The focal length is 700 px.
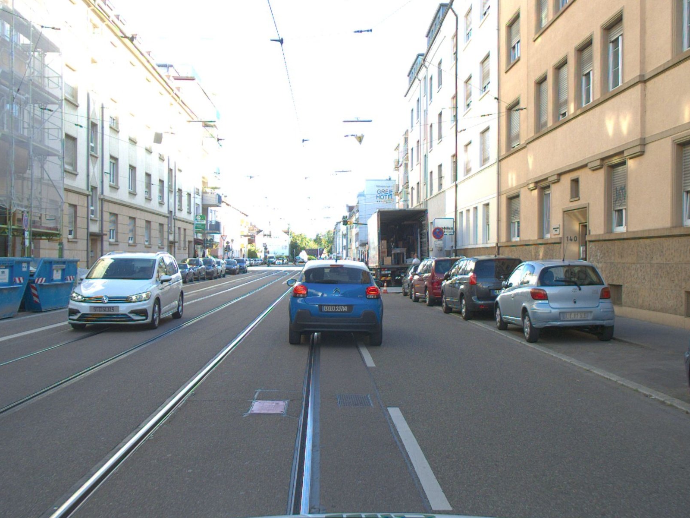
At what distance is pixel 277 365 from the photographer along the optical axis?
9916mm

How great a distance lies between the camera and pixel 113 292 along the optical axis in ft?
49.3

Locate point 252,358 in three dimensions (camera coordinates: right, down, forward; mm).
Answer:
(-1409, 1442, 10641)

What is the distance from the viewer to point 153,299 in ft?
49.9

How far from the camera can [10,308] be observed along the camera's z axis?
18.5 metres

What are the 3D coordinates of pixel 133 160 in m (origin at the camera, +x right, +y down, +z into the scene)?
(-13.90, -6.15, 45.67)

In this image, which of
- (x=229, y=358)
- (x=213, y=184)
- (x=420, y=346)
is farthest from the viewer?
(x=213, y=184)

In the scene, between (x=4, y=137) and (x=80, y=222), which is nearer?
(x=4, y=137)

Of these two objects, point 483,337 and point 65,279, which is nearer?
point 483,337

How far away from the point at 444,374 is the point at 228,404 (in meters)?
3.31

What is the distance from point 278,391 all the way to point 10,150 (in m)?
19.2

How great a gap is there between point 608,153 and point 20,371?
49.0ft

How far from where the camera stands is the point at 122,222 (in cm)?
4309

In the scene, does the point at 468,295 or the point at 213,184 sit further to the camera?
the point at 213,184

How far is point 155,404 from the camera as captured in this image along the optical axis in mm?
7302

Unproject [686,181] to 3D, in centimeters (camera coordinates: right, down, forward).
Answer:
(735, -158, 1499)

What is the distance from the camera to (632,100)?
16927mm

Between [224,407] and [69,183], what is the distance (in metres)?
30.0

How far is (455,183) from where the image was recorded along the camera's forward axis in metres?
39.3

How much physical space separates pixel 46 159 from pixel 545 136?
60.2 ft

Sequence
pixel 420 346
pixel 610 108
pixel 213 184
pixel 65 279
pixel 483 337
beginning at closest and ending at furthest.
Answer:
pixel 420 346
pixel 483 337
pixel 610 108
pixel 65 279
pixel 213 184

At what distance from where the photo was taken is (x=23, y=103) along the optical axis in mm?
24482

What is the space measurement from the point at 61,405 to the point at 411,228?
3303 centimetres
